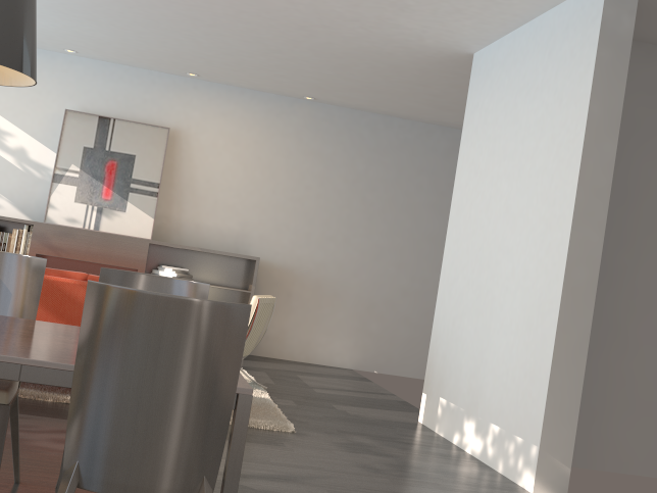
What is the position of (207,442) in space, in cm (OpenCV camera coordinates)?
(-35, 56, 259)

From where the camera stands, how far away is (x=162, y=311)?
246 cm

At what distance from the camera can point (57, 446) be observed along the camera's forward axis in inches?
182

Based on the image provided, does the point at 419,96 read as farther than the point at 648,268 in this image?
Yes

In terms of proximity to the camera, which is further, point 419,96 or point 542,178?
point 419,96

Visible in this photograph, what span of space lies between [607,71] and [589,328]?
1555 millimetres

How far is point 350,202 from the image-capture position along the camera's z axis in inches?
436

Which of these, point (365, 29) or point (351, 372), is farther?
point (351, 372)

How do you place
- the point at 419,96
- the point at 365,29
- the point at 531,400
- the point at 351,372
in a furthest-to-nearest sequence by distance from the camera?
the point at 351,372
the point at 419,96
the point at 365,29
the point at 531,400

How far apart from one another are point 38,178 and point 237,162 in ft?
7.59

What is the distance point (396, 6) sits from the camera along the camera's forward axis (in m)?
6.74

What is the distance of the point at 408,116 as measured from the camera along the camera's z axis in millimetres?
11040

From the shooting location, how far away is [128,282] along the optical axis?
3.96 meters

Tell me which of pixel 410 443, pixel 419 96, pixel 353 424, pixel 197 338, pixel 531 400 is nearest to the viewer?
pixel 197 338

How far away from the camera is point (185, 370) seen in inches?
98.4

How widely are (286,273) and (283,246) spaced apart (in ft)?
1.06

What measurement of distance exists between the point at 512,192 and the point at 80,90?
19.6ft

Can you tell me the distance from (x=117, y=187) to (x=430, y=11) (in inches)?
190

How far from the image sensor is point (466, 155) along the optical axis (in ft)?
24.6

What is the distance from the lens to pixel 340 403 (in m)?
7.91

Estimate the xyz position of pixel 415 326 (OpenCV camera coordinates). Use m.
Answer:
(1.08, 0.98, 11.26)

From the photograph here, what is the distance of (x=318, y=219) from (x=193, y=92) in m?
2.15

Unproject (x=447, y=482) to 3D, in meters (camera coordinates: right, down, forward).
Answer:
(0.69, 1.38, 5.36)
